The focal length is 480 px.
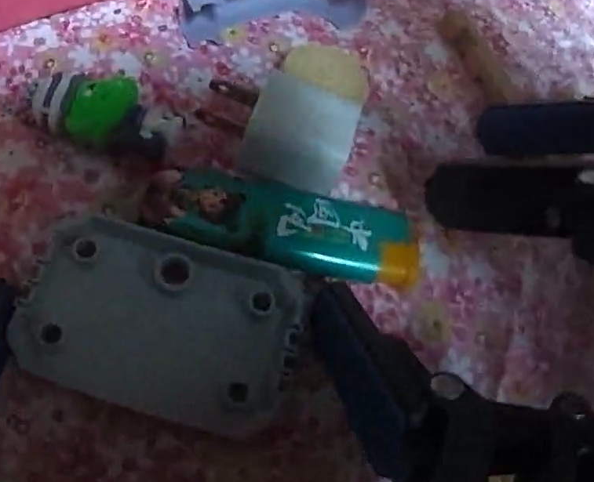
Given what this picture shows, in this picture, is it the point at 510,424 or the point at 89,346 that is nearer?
the point at 510,424

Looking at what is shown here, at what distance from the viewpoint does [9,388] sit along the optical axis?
0.325 ft

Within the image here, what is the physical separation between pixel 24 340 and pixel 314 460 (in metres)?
0.077

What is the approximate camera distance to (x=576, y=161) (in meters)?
0.106

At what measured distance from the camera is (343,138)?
129 millimetres

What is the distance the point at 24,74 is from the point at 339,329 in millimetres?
128

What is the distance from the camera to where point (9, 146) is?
0.123 meters

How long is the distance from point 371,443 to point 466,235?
9.0cm

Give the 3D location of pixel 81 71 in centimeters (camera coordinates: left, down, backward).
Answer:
(7.1, -5.6, -14.1)

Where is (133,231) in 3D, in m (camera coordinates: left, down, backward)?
(0.041, -0.002, -0.115)

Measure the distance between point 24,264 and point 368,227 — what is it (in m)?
0.094

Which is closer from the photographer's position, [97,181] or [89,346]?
[89,346]

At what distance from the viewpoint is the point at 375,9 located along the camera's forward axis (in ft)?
0.640

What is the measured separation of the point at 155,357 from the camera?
0.352ft

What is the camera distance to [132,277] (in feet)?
0.371

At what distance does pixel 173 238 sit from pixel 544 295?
12.7 centimetres

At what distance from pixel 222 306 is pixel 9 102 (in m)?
0.095

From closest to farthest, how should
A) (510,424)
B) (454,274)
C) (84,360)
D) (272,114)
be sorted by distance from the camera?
(510,424) < (84,360) < (272,114) < (454,274)

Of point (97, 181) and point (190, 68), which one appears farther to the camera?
point (190, 68)

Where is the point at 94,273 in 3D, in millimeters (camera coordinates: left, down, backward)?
(49, 9, -111)

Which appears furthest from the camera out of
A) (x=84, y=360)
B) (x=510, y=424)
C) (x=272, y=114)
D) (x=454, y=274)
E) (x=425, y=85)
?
(x=425, y=85)

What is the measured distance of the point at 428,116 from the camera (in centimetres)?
17.5

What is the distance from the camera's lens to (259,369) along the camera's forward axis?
0.372 feet
